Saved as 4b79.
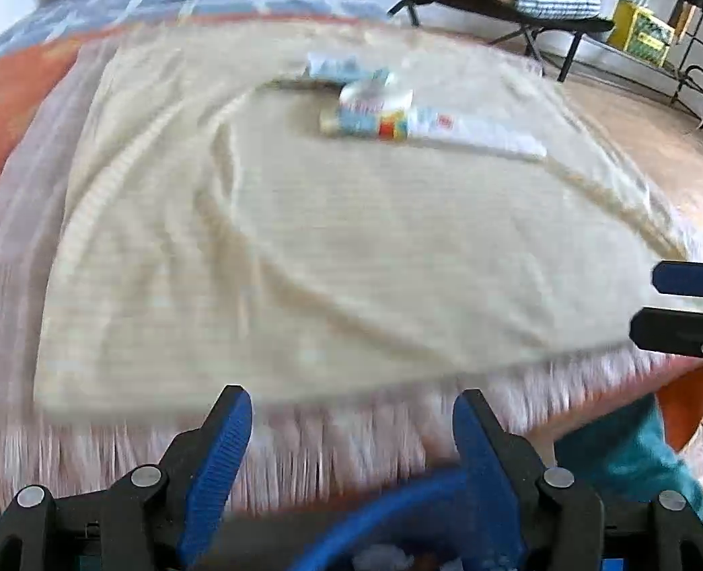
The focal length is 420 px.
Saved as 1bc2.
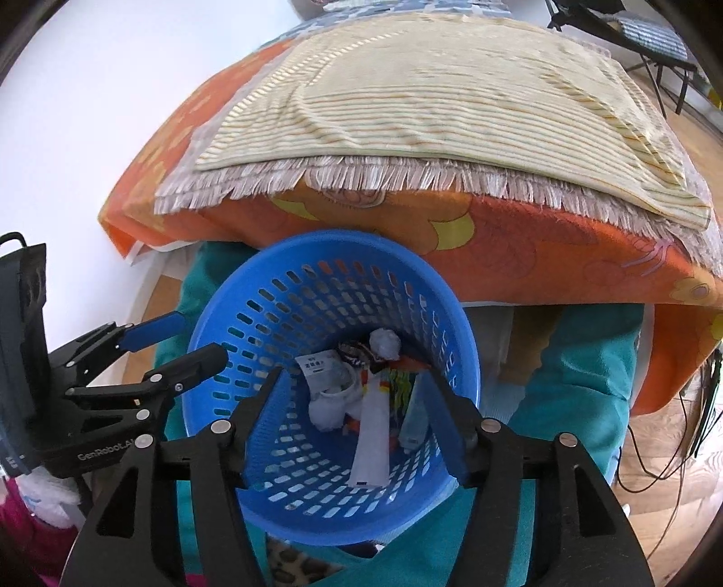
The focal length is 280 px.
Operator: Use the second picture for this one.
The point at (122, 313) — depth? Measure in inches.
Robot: 25.3 inches
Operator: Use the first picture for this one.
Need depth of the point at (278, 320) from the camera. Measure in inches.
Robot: 7.6 inches
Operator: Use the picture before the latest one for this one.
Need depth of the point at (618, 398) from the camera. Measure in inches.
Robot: 8.5 inches
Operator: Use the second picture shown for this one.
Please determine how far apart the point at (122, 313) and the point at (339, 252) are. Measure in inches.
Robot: 32.6 inches
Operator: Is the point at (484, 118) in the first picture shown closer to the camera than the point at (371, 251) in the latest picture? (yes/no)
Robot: no
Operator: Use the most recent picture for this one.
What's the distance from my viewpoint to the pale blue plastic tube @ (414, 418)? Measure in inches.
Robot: 13.4 inches
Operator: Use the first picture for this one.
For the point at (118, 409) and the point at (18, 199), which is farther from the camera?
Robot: the point at (18, 199)
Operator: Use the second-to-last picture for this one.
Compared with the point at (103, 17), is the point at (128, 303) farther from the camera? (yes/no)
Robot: no
